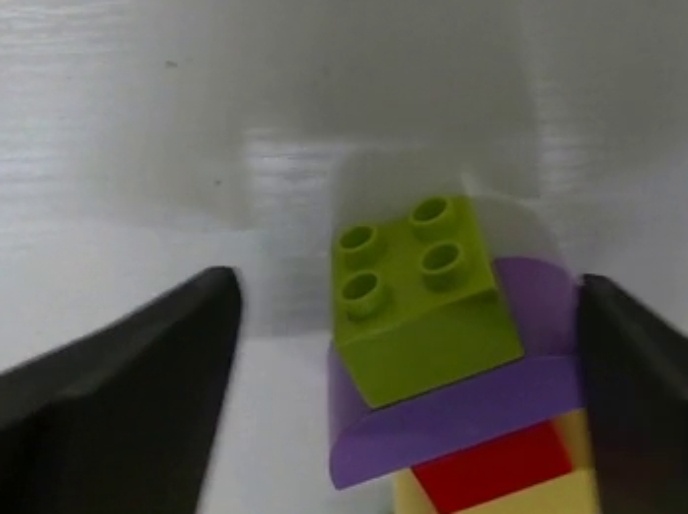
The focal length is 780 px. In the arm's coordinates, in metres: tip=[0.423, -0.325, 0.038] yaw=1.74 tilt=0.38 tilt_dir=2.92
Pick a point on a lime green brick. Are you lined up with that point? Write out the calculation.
Lime green brick: pixel (414, 292)
Going straight down, the gripper lands at: (398, 288)
Error right in the picture ≈ 0.002 m
Error up in the picture ≈ 0.007 m
Picture right, in the arm's axes = (cos(yaw), sin(yaw)) = (cos(1.74), sin(1.74)) = (-0.168, 0.986)
Picture up, in the arm's axes = (-sin(yaw), cos(yaw)) = (-0.986, -0.168)
Move = error right * picture right + error up * picture up = 0.002 * (-0.168, 0.986) + 0.007 * (-0.986, -0.168) = (-0.007, 0.001) m
Target = tip + move = (0.423, -0.325) + (-0.007, 0.001) = (0.416, -0.324) m
Length of the move = sqrt((-0.007)^2 + 0.001^2) = 0.007 m
Lined up (within 0.02 m)? 0.007 < 0.02, so yes
